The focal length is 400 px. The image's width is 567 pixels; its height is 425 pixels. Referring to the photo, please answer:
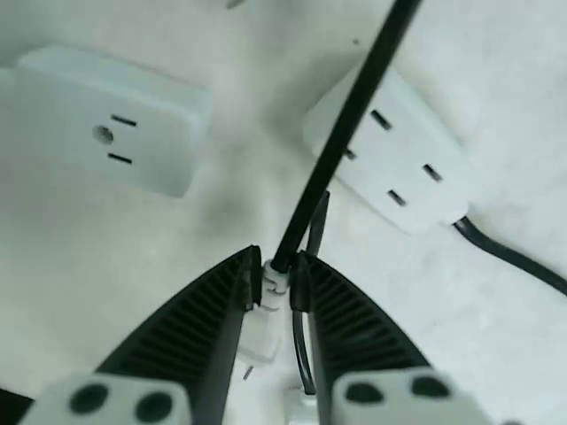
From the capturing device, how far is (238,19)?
11.2 centimetres

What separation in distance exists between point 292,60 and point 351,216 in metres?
0.059

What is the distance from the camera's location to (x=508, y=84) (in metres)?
0.117

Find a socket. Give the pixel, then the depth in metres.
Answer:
[399, 164], 0.113 metres

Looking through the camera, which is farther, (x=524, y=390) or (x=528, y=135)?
(x=524, y=390)

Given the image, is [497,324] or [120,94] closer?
[120,94]

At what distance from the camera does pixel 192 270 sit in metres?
0.168

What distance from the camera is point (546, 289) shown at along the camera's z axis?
162 millimetres

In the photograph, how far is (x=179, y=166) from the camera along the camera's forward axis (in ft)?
0.406

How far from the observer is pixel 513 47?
11.1cm

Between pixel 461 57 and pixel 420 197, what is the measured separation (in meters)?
0.041

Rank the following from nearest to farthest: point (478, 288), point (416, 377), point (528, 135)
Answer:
point (416, 377), point (528, 135), point (478, 288)

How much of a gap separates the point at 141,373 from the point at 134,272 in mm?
96

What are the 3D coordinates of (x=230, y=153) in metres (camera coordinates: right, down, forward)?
(-0.020, -0.020, 0.135)

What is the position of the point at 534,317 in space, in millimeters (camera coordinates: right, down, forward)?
(104, 45, 171)

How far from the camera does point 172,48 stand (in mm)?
117

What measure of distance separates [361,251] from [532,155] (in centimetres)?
6.6

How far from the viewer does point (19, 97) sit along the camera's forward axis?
0.378 feet
